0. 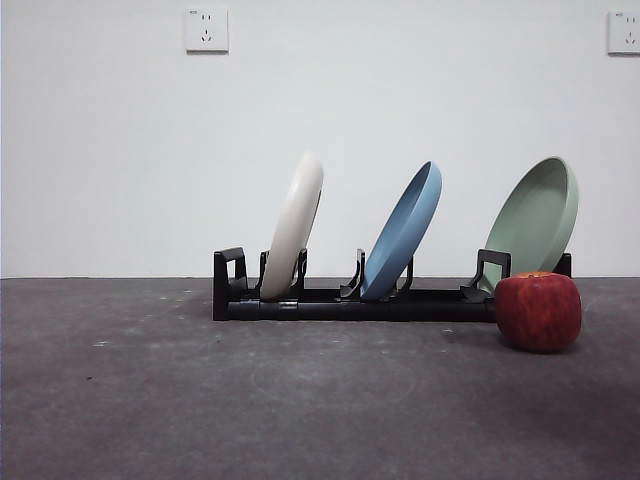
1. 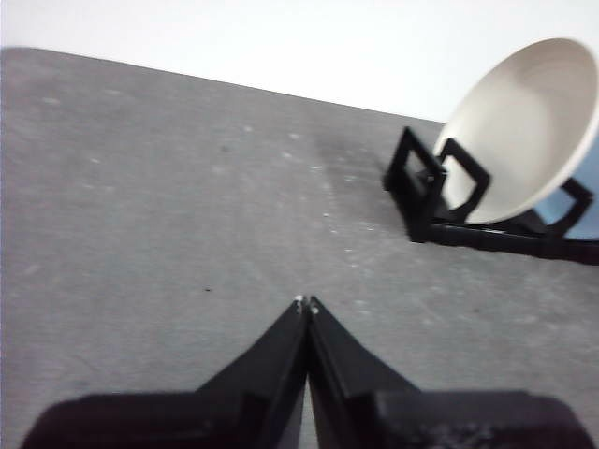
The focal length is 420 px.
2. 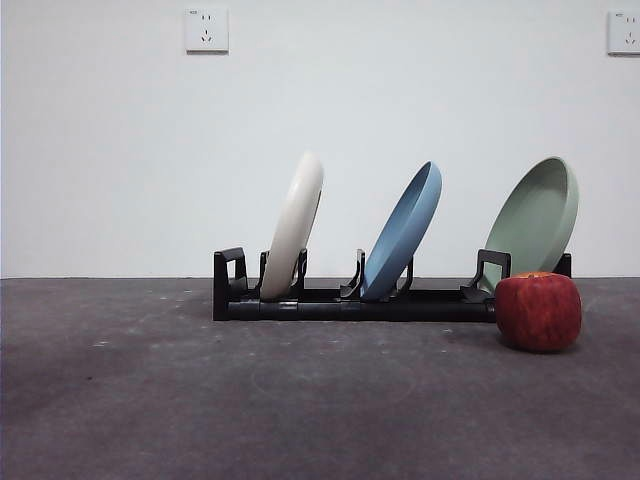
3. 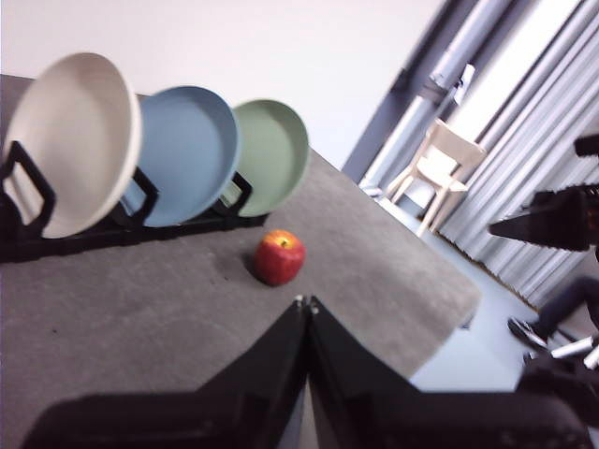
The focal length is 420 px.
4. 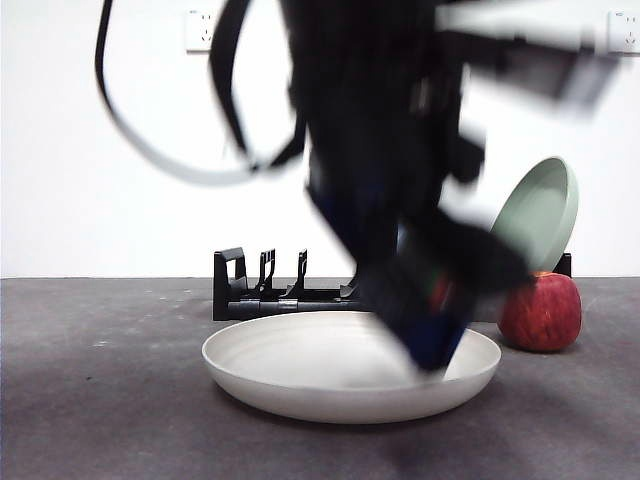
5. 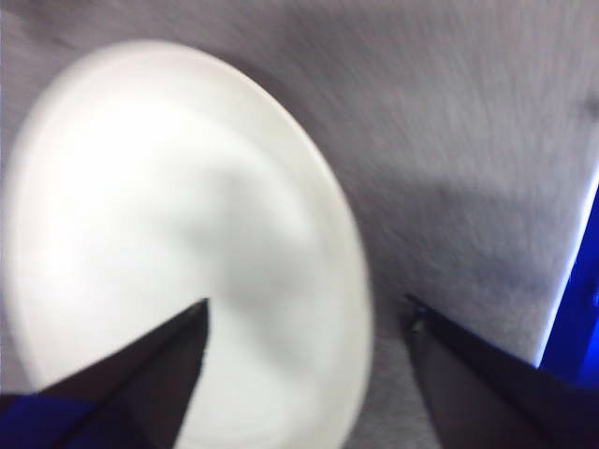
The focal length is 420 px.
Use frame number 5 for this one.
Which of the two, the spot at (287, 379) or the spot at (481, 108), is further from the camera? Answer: The spot at (287, 379).
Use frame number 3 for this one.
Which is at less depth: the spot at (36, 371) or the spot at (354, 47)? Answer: The spot at (36, 371).
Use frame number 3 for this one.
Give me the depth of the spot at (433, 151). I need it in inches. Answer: 129.1 inches.
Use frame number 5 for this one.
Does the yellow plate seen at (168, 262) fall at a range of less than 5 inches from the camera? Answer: Nope.
